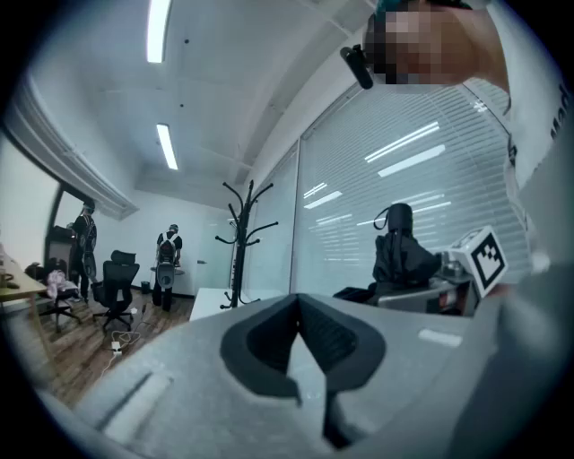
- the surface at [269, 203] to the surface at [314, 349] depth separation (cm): 138.6
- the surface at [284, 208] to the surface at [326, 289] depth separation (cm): 48.7
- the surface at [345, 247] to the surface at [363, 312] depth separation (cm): 57.0
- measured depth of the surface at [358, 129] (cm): 65.7
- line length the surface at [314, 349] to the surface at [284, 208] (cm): 111.9
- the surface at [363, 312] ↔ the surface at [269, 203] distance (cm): 145.3
